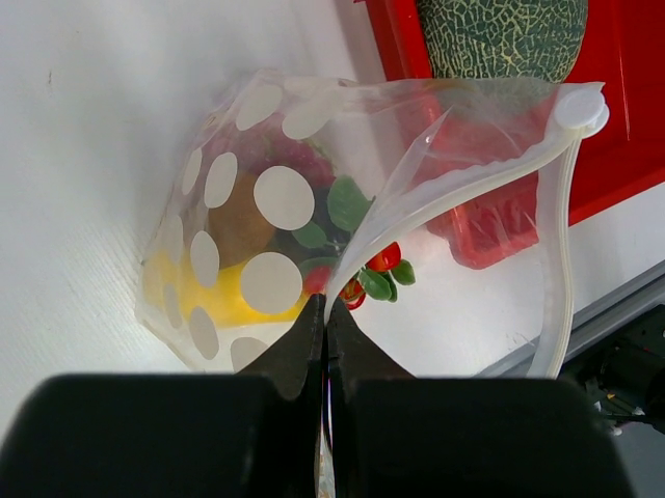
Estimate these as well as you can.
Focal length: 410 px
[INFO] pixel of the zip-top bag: 272,196
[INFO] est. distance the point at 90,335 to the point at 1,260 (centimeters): 7.8
